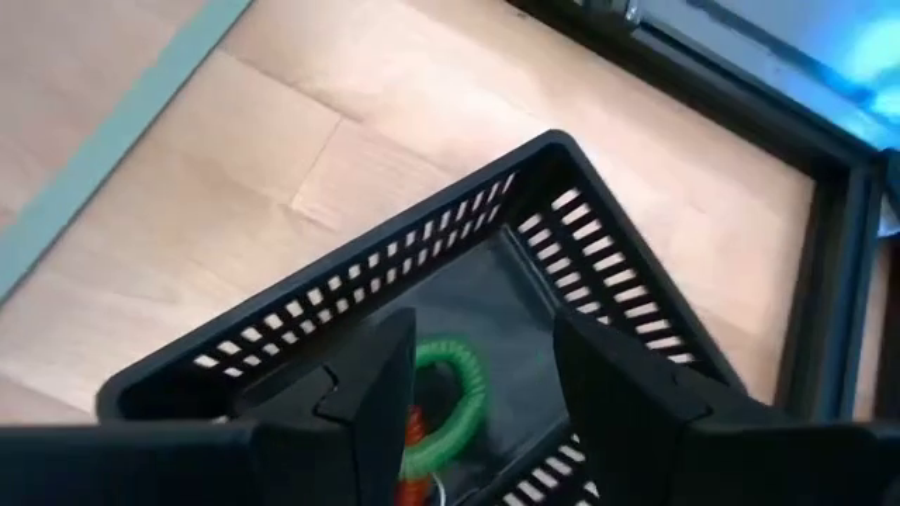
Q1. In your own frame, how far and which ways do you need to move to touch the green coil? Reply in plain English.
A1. Seen from the gripper's frame, the fingertips reach the green coil by moving 1.8 cm to the left, 6.4 cm down and 2.5 cm forward.

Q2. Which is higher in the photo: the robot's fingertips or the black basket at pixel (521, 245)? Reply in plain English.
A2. The black basket at pixel (521, 245) is higher in the photo.

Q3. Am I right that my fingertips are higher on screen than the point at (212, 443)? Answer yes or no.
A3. Yes.

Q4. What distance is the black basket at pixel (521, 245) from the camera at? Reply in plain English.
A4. From the lens, the black basket is about 19.6 cm away.

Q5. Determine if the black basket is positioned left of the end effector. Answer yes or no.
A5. No.

